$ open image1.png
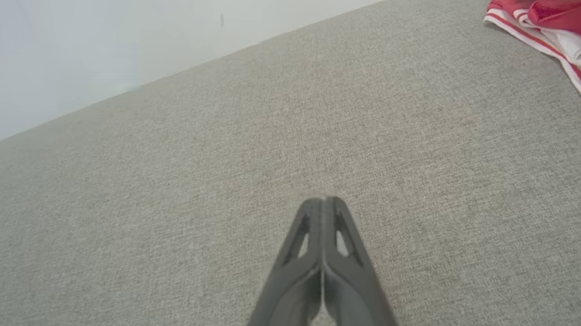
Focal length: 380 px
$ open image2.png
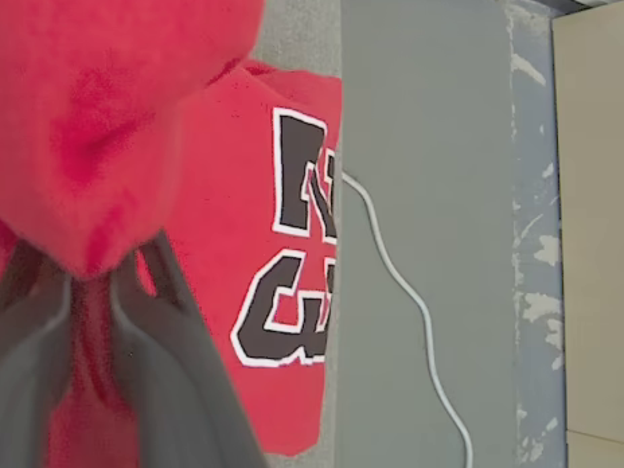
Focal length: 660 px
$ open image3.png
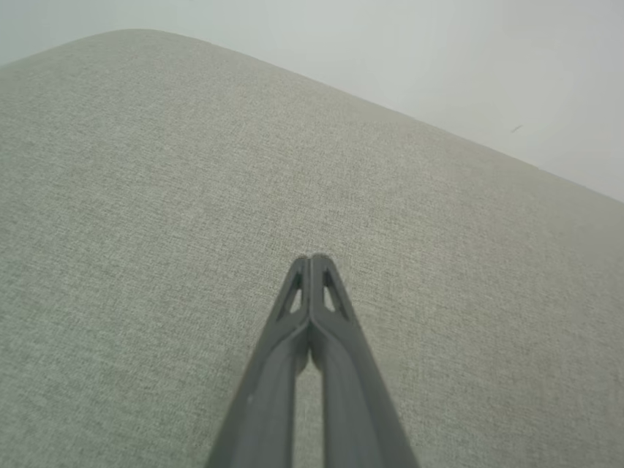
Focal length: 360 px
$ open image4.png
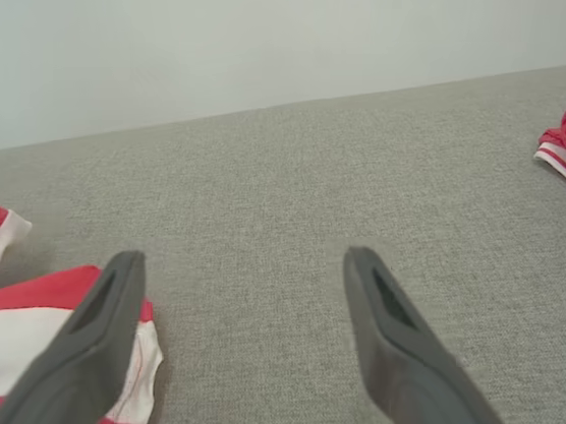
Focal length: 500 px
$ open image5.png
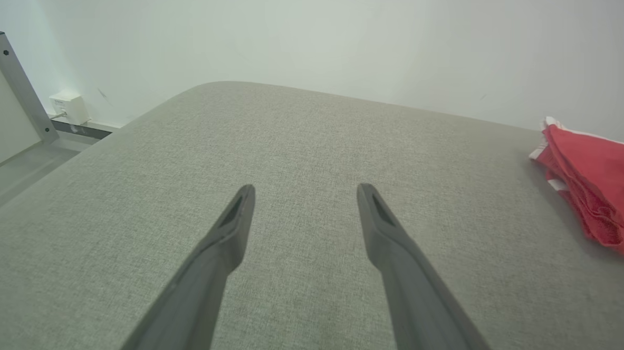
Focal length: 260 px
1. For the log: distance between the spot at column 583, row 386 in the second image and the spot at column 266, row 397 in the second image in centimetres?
95.4 centimeters
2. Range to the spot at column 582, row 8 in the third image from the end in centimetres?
50.0 centimeters
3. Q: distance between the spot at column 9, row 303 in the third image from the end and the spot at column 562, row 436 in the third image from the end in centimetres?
27.6 centimeters
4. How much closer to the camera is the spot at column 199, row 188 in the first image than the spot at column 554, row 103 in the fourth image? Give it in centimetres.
12.7 centimeters
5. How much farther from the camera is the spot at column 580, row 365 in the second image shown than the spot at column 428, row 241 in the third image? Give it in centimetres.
86.8 centimeters
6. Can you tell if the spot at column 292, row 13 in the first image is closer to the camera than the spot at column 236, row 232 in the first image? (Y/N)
N
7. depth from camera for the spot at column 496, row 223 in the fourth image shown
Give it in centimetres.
24.9 centimeters
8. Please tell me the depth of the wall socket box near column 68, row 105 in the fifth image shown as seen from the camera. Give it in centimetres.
77.2 centimeters
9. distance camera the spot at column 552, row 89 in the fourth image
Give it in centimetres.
39.4 centimeters
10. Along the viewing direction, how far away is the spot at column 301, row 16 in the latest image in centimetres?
55.5 centimeters
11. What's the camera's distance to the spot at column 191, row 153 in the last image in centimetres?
27.3 centimeters
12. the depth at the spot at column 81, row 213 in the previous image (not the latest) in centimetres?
30.6 centimeters
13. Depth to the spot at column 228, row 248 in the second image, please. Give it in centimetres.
22.6 centimeters
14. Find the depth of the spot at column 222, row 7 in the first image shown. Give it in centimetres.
60.2 centimeters
